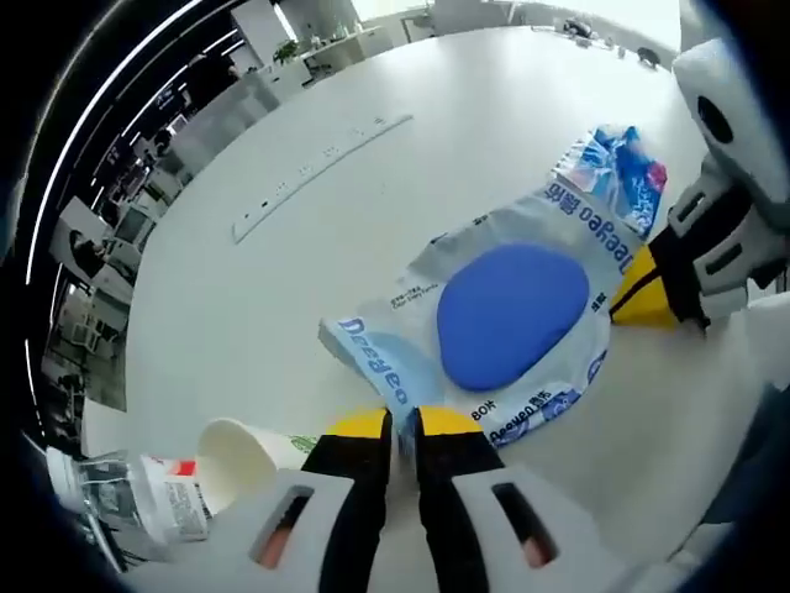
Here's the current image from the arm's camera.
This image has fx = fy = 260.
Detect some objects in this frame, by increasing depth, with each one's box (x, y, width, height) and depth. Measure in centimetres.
- white paper cup: [195, 419, 121, 96]; 8.9 cm
- white power strip: [232, 115, 182, 130]; 31.0 cm

